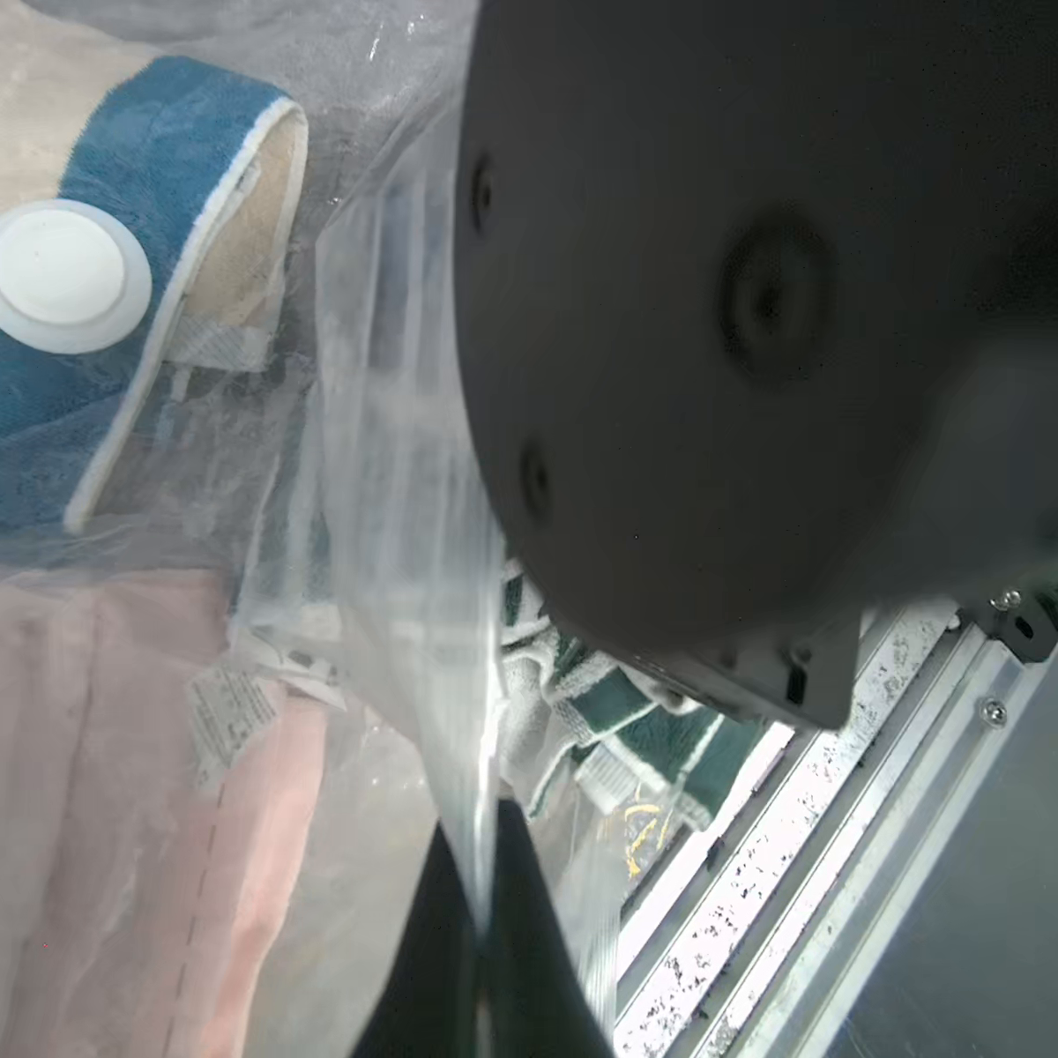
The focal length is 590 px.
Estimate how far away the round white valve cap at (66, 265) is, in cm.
22.1
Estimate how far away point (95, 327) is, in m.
0.22
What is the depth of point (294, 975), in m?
0.21
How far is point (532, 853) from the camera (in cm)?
8.1
